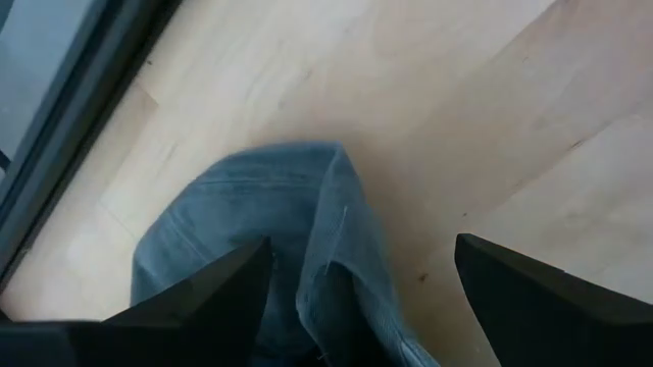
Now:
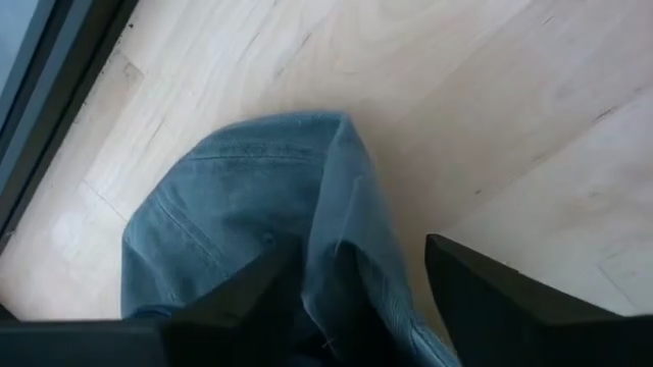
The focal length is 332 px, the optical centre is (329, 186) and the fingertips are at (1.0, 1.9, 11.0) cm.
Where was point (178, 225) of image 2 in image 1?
[186, 243]
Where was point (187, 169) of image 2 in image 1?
[197, 192]
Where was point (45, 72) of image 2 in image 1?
[71, 104]
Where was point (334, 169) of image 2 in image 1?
[331, 194]
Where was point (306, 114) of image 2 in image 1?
[306, 144]
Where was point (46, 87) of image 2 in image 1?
[70, 117]
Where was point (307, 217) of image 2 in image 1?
[305, 237]
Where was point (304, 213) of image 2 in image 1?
[303, 233]
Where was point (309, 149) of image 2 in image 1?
[308, 174]
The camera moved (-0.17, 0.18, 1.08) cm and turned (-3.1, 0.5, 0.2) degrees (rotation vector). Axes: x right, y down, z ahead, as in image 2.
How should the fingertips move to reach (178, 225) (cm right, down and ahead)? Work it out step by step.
In image 1: (186, 243)
Lens distortion: small
With the camera's turn undone = (186, 243) rotated by (3.1, -0.5, -0.2) degrees = (184, 225)
Parallax in x = 184 - 178 = 6 px, too small to triangulate
Depth ≈ 14.2 cm
Right of the camera = (x - centre x) * depth / focal length = (178 - 329) * 14.2 / 332 = -6.5 cm
Down from the camera = (y - centre y) * depth / focal length = (225 - 186) * 14.2 / 332 = 1.7 cm
From the fingertips = (right, down, depth) - fingertips = (-6.5, 1.7, 14.2) - (1.0, 1.9, 11.0) = (-7.5, -0.2, 3.2) cm
Between the fingers? no
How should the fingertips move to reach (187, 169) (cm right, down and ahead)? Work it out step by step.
In image 1: (197, 192)
Lens distortion: small
With the camera's turn undone = (197, 192) rotated by (3.1, -0.5, -0.2) degrees = (194, 174)
Parallax in x = 194 - 187 = 7 px, too small to triangulate
Depth ≈ 13.9 cm
Right of the camera = (x - centre x) * depth / focal length = (187 - 329) * 13.9 / 332 = -5.9 cm
Down from the camera = (y - centre y) * depth / focal length = (169 - 186) * 13.9 / 332 = -0.7 cm
From the fingertips = (right, down, depth) - fingertips = (-5.9, -0.7, 13.9) - (1.0, 1.9, 11.0) = (-6.9, -2.6, 2.9) cm
Between the fingers? no
